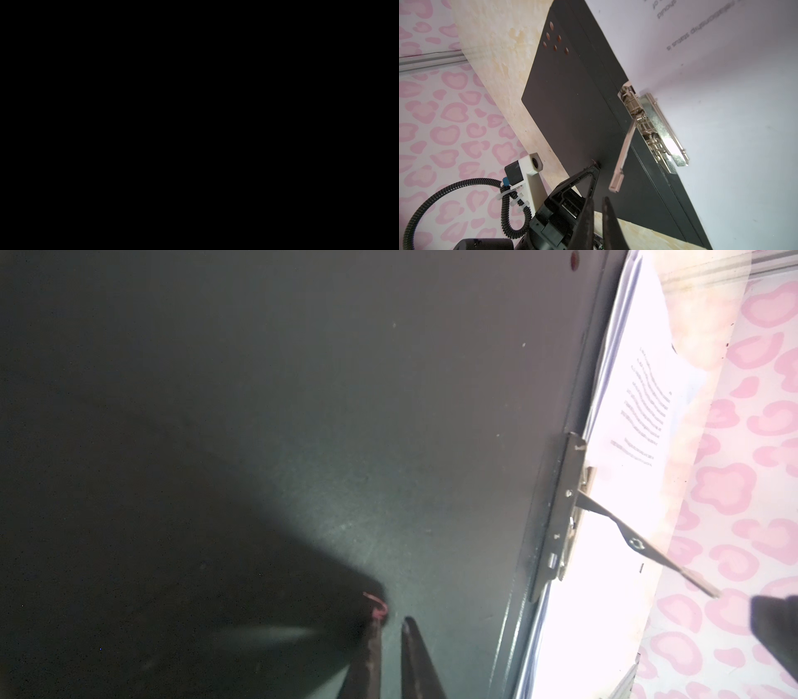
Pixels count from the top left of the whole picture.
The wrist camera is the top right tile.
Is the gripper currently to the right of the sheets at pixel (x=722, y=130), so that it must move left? no
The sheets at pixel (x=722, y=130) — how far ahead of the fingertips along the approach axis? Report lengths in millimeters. 24 mm
